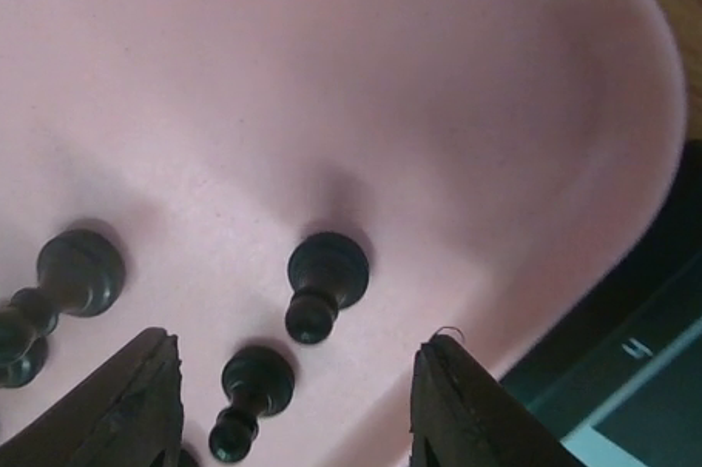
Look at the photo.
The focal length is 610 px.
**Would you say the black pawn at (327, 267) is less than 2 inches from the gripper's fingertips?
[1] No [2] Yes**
[2] Yes

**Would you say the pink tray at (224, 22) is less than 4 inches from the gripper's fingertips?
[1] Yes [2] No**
[1] Yes

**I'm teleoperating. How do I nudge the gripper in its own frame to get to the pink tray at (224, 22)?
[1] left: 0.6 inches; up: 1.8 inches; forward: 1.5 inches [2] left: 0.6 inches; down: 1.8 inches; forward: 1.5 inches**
[1] left: 0.6 inches; up: 1.8 inches; forward: 1.5 inches

